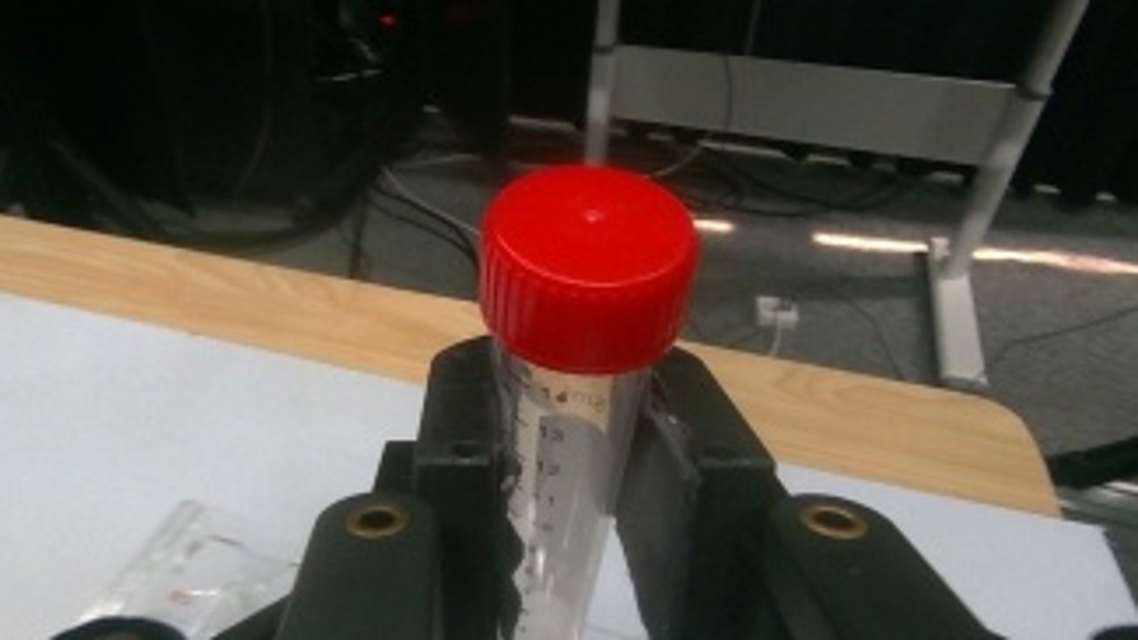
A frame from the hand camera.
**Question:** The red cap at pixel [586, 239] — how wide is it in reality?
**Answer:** Around 0.6 inches, I'd say.

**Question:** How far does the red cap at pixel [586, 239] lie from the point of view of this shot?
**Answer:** It's roughly 2.4 inches from the lens.

